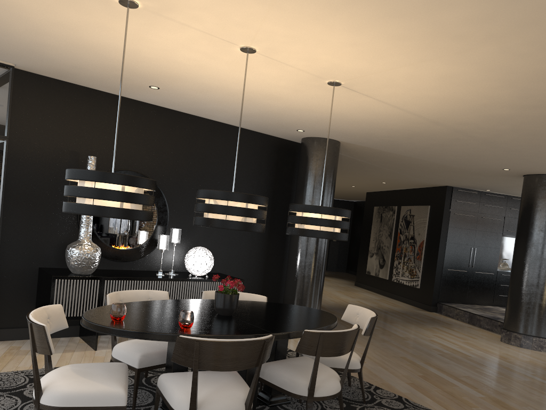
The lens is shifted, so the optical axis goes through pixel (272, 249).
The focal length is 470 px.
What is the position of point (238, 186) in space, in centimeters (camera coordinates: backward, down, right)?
(-639, -86, -47)

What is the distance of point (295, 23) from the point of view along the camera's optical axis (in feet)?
9.57

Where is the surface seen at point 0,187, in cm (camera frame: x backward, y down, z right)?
(-467, -62, -270)

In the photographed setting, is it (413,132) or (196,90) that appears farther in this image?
(413,132)

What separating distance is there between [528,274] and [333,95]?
5.18 m

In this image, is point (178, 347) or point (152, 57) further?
point (152, 57)

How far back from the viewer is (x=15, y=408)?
10.7 feet

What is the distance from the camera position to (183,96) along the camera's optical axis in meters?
5.01

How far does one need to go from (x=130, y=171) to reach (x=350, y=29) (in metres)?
3.31

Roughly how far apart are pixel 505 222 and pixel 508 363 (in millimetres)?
5132

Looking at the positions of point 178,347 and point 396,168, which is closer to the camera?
point 178,347

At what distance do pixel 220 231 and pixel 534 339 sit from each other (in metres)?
5.14

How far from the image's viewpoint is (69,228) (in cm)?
511

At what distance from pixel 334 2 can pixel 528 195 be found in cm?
616

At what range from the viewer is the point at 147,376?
13.6ft

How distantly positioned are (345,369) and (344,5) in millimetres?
2423

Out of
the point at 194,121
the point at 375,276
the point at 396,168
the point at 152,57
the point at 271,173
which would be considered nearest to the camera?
the point at 152,57

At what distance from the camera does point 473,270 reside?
34.0 ft

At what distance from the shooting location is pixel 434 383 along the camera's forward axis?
16.4 feet

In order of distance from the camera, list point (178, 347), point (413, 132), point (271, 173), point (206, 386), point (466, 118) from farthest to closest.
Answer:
1. point (271, 173)
2. point (413, 132)
3. point (466, 118)
4. point (206, 386)
5. point (178, 347)

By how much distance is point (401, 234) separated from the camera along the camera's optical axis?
11523mm

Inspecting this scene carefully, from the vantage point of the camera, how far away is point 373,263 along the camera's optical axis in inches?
502

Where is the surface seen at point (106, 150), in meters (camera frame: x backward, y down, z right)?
(-5.26, -1.12, -1.86)
